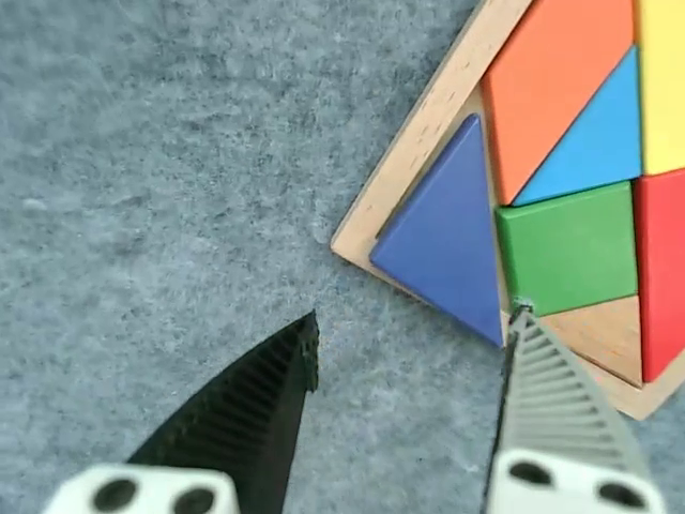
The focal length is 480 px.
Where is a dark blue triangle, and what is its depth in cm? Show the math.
Pixel: (436, 246)
Opposite edges: (378, 238), (494, 229)
Size in pixels = sqrt((494 - 378)**2 + (238 - 229)**2) = 116 px
Real size ~ 3.2 cm
Depth = focal length * real size / size in pixels = 480 * 3.2 / 116 = 13.2 cm
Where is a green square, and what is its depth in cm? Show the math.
Pixel: (567, 246)
Opposite edges: (504, 265), (634, 237)
Size in pixels = sqrt((634 - 504)**2 + (265 - 237)**2) = 133 px
Real size ~ 3.6 cm
Depth = focal length * real size / size in pixels = 480 * 3.6 / 133 = 13.0 cm
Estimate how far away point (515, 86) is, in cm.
12.3
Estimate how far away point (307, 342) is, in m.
0.118
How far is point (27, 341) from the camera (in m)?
0.158
